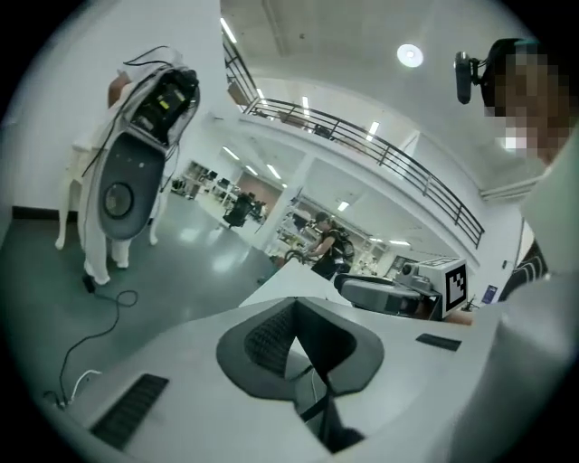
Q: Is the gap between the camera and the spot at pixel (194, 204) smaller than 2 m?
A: no
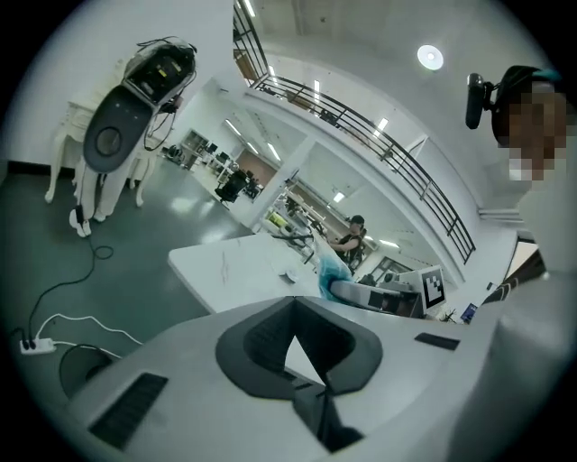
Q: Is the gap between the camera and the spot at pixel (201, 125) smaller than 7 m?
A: yes
